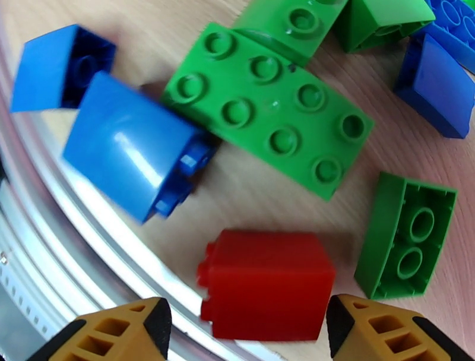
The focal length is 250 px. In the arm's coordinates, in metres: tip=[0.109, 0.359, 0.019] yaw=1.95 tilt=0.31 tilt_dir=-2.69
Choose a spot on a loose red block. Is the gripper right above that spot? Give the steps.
Loose red block: at (267, 284)
Going straight down, the gripper lands at: (250, 311)
Error right in the picture: about 0.005 m
Error up in the picture: about 0.024 m
Picture right, in the arm's axes = (cos(yaw), sin(yaw)) = (cos(1.95), sin(1.95)) = (-0.370, 0.929)
Picture up, in the arm's axes = (-sin(yaw), cos(yaw)) = (-0.929, -0.370)
Move = error right * picture right + error up * picture up = 0.005 * (-0.370, 0.929) + 0.024 * (-0.929, -0.370) = (-0.024, -0.004) m
New position = tip + move = (0.109, 0.359) + (-0.024, -0.004) = (0.085, 0.355) m
Distance to move = sqrt((-0.024)^2 + (-0.004)^2) = 0.024 m
Lined up (within 0.02 m)? 0.024 >= 0.02, so no
